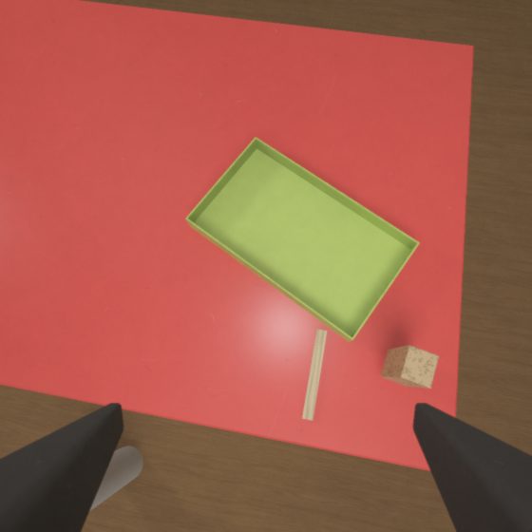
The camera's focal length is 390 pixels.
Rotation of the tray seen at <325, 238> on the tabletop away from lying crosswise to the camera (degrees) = 37
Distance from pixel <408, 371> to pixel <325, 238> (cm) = 17
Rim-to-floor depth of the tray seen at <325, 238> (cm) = 2
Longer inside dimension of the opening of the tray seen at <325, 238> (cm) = 22
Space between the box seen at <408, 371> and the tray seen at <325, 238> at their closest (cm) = 4
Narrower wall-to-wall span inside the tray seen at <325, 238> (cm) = 12
